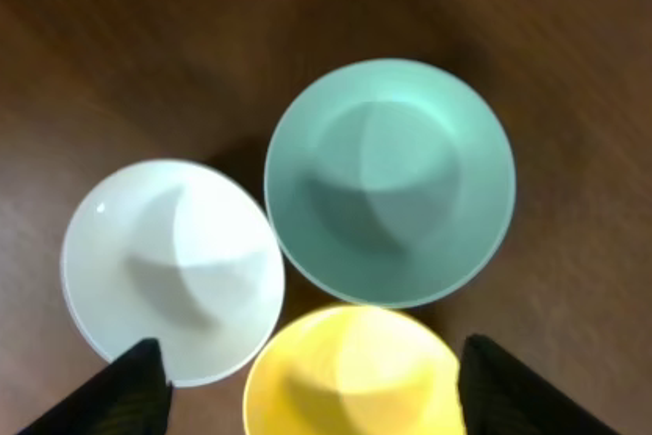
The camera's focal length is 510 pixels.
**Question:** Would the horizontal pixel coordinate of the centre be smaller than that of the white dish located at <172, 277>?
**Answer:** no

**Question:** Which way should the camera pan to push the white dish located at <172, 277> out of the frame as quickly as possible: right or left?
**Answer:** right

